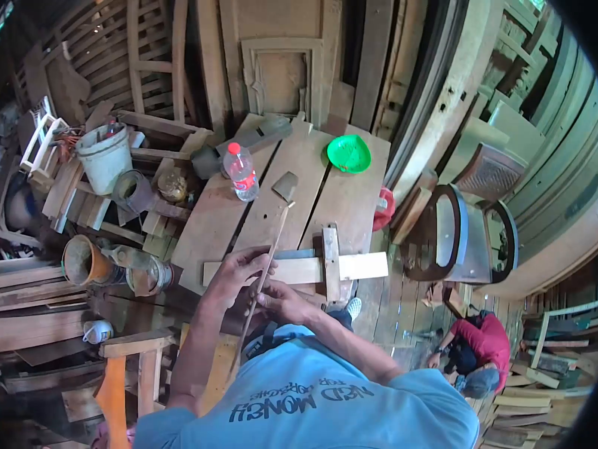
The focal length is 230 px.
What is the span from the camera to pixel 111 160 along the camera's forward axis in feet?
2.351

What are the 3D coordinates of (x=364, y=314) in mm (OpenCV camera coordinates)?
(427, 566, 1347)

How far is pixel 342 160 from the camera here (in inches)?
35.78

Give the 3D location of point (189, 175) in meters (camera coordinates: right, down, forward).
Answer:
(-0.484, -0.223, 0.924)

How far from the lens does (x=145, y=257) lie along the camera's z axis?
3.556 feet

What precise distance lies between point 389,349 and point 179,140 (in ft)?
6.289

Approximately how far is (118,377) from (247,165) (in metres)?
0.912

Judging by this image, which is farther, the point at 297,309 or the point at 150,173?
the point at 150,173

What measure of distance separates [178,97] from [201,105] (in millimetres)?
246

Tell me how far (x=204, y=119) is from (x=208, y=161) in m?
0.510

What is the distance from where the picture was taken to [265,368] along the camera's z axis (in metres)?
0.331

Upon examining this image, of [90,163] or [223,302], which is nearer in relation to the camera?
[223,302]

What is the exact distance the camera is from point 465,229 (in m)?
0.900

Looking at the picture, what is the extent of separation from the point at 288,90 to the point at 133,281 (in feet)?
4.456

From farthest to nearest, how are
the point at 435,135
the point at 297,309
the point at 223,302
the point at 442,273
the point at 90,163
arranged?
the point at 442,273 → the point at 435,135 → the point at 90,163 → the point at 297,309 → the point at 223,302

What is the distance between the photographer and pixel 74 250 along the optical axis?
2.758 ft

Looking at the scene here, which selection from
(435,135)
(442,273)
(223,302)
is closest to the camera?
(223,302)

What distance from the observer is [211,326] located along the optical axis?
1.138ft

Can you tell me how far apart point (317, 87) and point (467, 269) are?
1.241m

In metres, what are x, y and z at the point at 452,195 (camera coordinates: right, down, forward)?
(0.823, -0.153, 1.017)

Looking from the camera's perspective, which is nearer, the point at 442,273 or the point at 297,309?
the point at 297,309

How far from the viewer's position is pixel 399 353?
125.0 centimetres

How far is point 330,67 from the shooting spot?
828 mm
